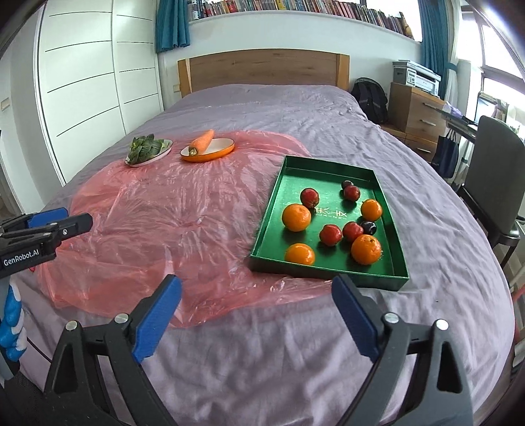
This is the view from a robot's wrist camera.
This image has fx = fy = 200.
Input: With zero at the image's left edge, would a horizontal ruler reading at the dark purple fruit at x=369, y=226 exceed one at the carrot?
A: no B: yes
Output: B
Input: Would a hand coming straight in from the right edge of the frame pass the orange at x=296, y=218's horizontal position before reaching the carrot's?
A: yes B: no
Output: A
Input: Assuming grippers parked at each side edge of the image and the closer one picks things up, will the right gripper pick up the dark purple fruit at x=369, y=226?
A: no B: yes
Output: B
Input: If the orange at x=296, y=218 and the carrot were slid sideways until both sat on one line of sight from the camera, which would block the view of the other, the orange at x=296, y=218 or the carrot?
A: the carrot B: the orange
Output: B
